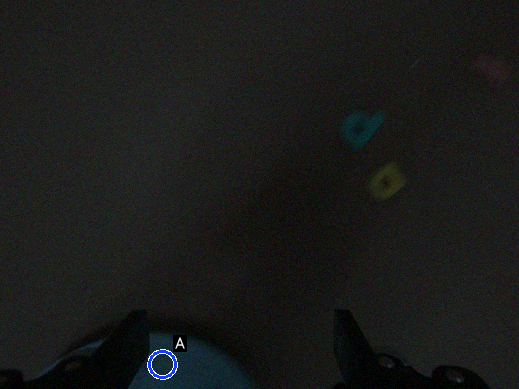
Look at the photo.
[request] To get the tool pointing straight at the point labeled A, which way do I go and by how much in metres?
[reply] Left by 0.070m and down by 0.080m.
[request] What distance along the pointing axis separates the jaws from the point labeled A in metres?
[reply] 0.082m.
